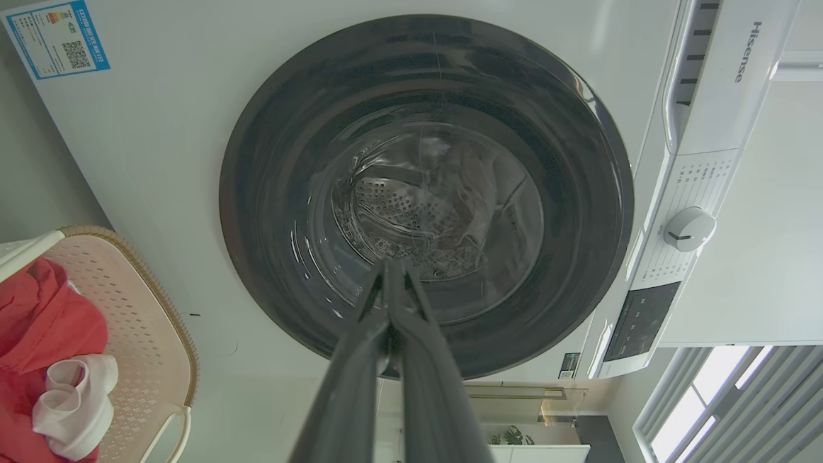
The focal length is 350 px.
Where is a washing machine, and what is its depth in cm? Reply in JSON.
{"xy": [486, 133], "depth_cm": 35.4}
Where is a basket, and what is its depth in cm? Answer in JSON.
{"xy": [149, 344], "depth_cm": 43.8}
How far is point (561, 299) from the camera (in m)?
0.423
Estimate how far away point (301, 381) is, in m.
0.587
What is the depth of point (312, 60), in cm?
32.4
